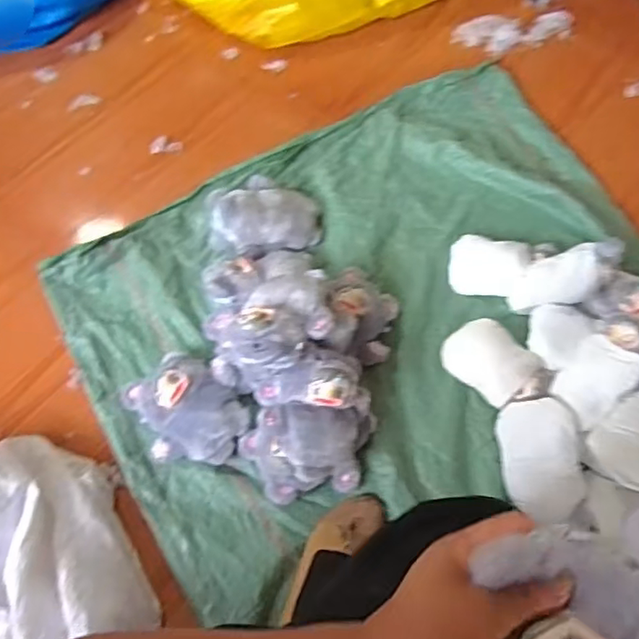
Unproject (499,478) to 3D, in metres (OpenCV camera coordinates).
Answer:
(0.269, 0.238, 0.851)

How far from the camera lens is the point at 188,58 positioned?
1.272m

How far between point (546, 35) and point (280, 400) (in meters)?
1.007

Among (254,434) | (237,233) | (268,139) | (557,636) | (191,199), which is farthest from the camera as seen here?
(268,139)

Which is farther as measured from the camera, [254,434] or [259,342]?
[254,434]

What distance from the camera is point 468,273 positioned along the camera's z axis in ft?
3.277

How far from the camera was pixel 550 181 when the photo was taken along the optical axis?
108.1 centimetres

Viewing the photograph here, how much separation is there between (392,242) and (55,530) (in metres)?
0.714

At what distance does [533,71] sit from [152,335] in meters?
0.943

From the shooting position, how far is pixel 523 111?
44.87 inches

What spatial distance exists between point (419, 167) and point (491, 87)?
0.820 feet

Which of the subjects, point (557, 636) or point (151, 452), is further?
point (151, 452)

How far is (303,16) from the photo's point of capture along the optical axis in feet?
4.069

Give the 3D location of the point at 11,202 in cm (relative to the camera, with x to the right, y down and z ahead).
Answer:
(-60.4, -23.1, 113.2)

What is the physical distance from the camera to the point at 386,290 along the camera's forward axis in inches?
40.17

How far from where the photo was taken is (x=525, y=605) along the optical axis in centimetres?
30.6

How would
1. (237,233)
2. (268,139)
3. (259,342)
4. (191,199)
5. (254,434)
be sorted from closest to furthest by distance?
1. (259,342)
2. (254,434)
3. (237,233)
4. (191,199)
5. (268,139)

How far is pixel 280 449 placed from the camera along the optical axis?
83.4cm

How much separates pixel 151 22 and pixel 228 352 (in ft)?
3.027

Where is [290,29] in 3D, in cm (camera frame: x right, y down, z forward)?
(-6.4, -63.1, 125.1)

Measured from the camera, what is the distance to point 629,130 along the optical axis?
1.146m

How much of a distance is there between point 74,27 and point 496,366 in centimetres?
120.7

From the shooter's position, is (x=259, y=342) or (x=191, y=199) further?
(x=191, y=199)
